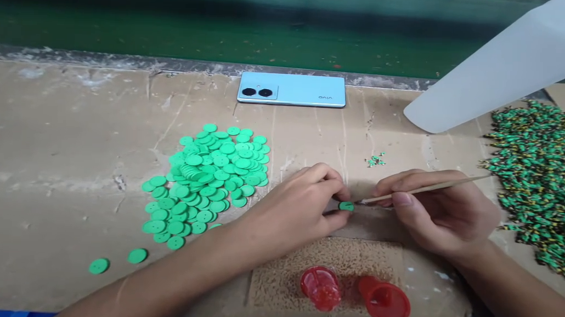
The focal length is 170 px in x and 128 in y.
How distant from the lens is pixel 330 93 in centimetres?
26.5

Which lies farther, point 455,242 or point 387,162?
point 387,162

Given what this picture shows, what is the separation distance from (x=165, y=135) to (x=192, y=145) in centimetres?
5.3

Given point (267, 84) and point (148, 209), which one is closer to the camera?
point (148, 209)

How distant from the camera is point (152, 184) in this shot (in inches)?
8.43

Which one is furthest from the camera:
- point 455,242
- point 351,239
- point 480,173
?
point 480,173

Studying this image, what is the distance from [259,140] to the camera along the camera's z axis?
0.240 metres

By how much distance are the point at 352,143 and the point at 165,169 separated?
0.255 m

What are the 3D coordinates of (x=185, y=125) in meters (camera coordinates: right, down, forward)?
(-0.136, -0.061, 0.251)

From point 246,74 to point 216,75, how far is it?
0.157 feet

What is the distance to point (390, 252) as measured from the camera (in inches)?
7.09

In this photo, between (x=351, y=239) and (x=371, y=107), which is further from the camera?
(x=371, y=107)

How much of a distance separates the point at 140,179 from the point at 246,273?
19.5 centimetres

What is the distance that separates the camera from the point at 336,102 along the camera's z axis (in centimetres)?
26.0

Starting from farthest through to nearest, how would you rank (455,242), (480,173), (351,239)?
(480,173) → (351,239) → (455,242)

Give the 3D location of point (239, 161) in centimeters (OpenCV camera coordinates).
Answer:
(-5.3, 0.5, 21.5)

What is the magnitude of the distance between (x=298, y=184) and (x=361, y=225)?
0.114m

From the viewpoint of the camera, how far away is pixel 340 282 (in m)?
0.170

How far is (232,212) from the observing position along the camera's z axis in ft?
0.674

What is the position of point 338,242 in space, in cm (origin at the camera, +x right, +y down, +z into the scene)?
(6.3, 12.6, 18.6)

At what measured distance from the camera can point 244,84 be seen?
0.270 metres

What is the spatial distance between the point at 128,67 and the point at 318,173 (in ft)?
1.216

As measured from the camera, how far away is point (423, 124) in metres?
0.241
